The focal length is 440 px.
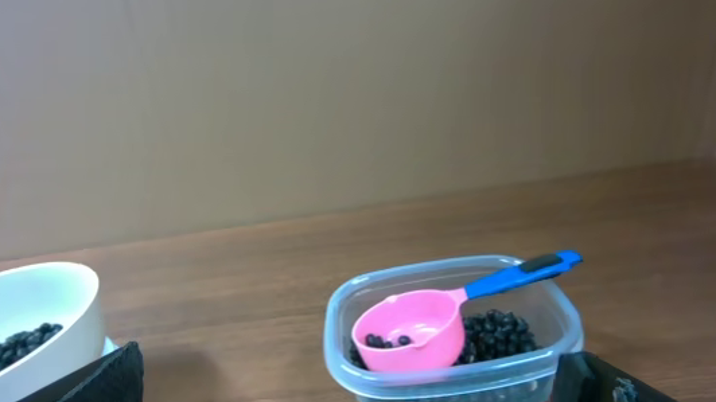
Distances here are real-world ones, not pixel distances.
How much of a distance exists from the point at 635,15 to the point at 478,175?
0.28 meters

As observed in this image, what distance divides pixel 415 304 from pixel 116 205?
49.8 centimetres

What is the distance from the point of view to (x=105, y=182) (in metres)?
0.61

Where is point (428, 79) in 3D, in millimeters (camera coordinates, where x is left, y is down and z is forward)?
(-94, -161, 584)

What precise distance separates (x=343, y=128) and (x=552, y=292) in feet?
1.25

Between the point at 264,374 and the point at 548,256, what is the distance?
239mm

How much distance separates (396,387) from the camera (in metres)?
0.24

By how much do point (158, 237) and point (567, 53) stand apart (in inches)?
24.63

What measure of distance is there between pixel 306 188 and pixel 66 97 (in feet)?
1.09

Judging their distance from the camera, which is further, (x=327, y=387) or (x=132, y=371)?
(x=327, y=387)

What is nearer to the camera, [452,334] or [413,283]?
[452,334]

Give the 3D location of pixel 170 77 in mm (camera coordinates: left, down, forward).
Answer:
(241, -159, 560)

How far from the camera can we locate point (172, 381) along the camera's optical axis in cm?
36.0

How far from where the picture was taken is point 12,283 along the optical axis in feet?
1.19

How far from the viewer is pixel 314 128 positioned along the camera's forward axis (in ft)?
1.96

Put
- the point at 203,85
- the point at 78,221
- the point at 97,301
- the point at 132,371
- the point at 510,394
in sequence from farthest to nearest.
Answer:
1. the point at 78,221
2. the point at 203,85
3. the point at 97,301
4. the point at 510,394
5. the point at 132,371

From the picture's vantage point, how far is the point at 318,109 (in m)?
0.59

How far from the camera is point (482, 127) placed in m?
0.61

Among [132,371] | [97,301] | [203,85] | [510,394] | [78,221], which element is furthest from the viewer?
[78,221]

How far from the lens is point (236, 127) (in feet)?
1.93

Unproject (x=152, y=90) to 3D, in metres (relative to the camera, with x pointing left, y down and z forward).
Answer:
(0.266, -0.143, 0.565)

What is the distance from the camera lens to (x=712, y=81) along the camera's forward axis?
0.61 metres

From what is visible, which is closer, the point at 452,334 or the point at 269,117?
the point at 452,334
